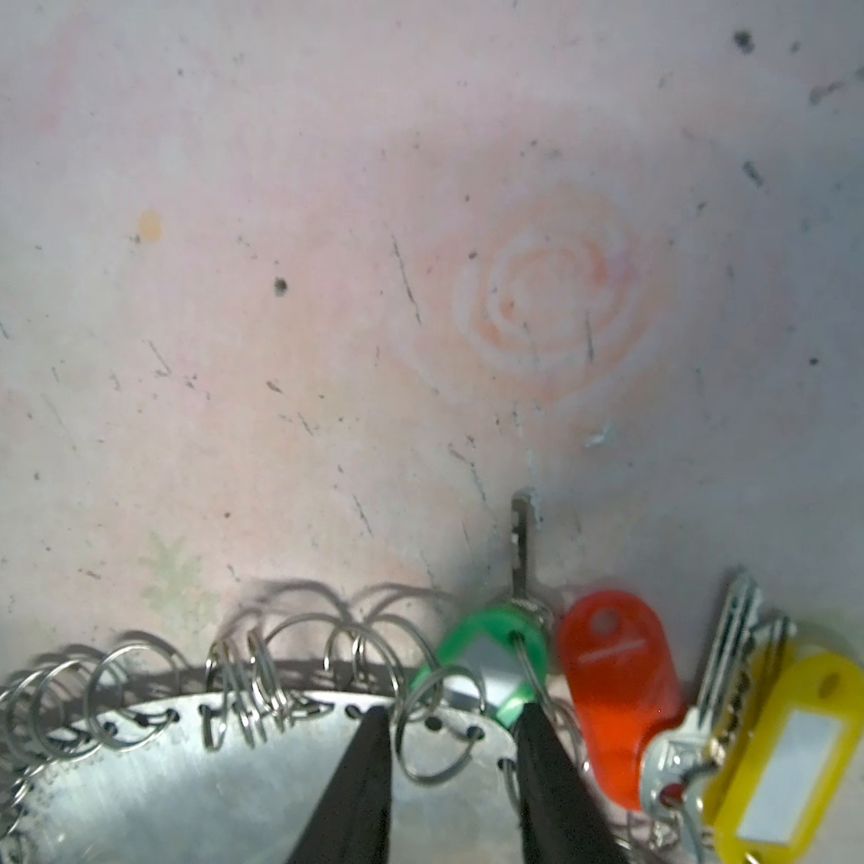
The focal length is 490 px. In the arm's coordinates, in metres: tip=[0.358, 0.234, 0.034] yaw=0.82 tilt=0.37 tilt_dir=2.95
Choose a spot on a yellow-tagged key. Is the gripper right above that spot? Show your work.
Yellow-tagged key: at (774, 787)
Spot straight below the gripper: (455, 686)
Gap right in the picture ≈ 0.066 m
Gap up in the picture ≈ -0.014 m
Picture right, in the arm's axes = (cos(yaw), sin(yaw)) = (cos(0.82), sin(0.82)) = (0.682, 0.731)
Picture up, in the arm's axes = (-sin(yaw), cos(yaw)) = (-0.731, 0.682)
Move = gap right * picture right + gap up * picture up = 0.066 * (0.682, 0.731) + (-0.014) * (-0.731, 0.682) = (0.055, 0.039) m
New position = tip + move = (0.358, 0.234) + (0.055, 0.039) = (0.413, 0.273) m
Distance to move = sqrt(0.055^2 + 0.039^2) = 0.067 m
Lined up (within 0.02 m)? 0.067 >= 0.02, so no
